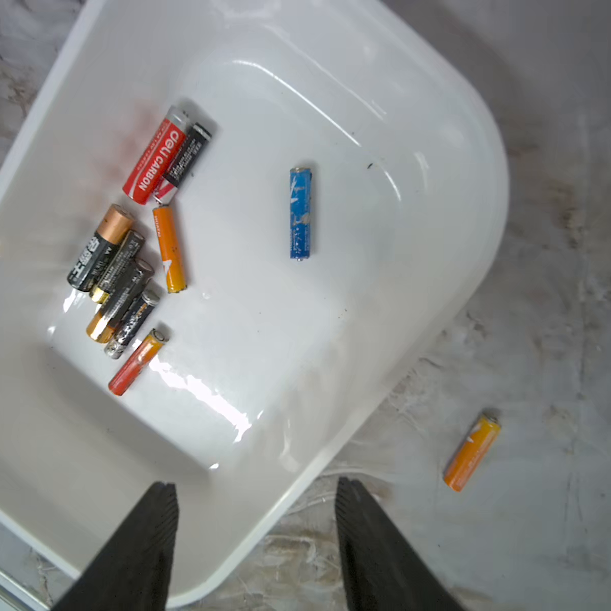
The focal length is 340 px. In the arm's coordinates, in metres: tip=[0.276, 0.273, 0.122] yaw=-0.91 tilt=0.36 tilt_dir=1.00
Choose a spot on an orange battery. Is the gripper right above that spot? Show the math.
Orange battery: at (483, 434)
Going straight down, the gripper lands at: (282, 373)
Offset right in the picture: about 0.111 m
Offset up in the picture: about -0.027 m
Picture right, in the arm's axes = (cos(yaw), sin(yaw)) = (cos(-0.91), sin(-0.91)) = (0.614, -0.790)
Picture up, in the arm's axes = (-sin(yaw), cos(yaw)) = (0.790, 0.614)
Move = offset right * picture right + offset up * picture up = 0.111 * (0.614, -0.790) + (-0.027) * (0.790, 0.614) = (0.047, -0.104) m
Goal = tip + move = (0.276, 0.273) + (0.047, -0.104) = (0.323, 0.169) m
Distance to move = sqrt(0.047^2 + (-0.104)^2) = 0.114 m
Lined up (within 0.02 m)? 0.114 >= 0.02, so no
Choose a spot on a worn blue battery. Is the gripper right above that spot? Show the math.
Worn blue battery: at (300, 176)
Going straight down, the gripper lands at: (282, 373)
Offset right in the picture: about 0.009 m
Offset up in the picture: about 0.099 m
Picture right, in the arm's axes = (cos(yaw), sin(yaw)) = (cos(-0.91), sin(-0.91)) = (0.614, -0.790)
Picture up, in the arm's axes = (-sin(yaw), cos(yaw)) = (0.790, 0.614)
Move = offset right * picture right + offset up * picture up = 0.009 * (0.614, -0.790) + 0.099 * (0.790, 0.614) = (0.084, 0.054) m
Goal = tip + move = (0.276, 0.273) + (0.084, 0.054) = (0.360, 0.327) m
Distance to move = sqrt(0.084^2 + 0.054^2) = 0.100 m
Lined up (within 0.02 m)? 0.100 >= 0.02, so no
